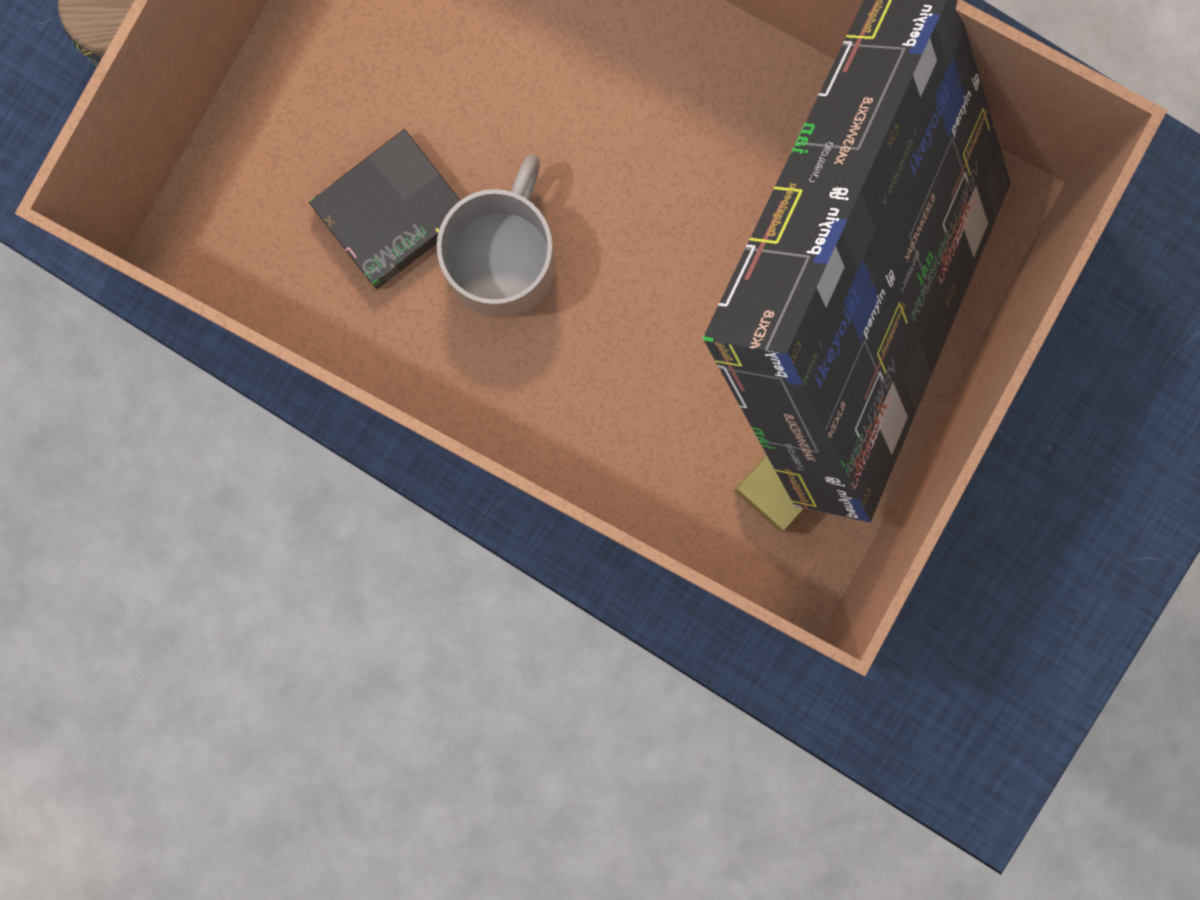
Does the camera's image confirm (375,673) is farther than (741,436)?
Yes

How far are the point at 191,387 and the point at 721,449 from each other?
1042mm

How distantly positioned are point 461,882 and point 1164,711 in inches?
34.01

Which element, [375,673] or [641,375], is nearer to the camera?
[641,375]

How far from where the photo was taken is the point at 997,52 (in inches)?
46.34

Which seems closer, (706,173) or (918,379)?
(918,379)

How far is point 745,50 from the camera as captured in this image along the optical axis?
4.471ft

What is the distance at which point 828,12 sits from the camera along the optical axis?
1271 millimetres

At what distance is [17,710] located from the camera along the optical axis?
7.185 ft

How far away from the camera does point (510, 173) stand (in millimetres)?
1359

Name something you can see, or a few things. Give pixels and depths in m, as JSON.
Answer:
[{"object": "box", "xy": [863, 256], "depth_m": 1.092}]

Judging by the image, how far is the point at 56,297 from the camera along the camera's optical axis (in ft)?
7.26

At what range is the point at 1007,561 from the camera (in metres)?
1.35

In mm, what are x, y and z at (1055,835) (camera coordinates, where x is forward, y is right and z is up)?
(2180, 543, -459)

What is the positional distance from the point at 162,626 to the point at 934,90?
135.7cm

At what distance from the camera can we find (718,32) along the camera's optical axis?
1363 millimetres

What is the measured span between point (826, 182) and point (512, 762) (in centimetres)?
124.5

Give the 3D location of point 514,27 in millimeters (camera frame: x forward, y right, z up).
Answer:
(1364, -64, 315)
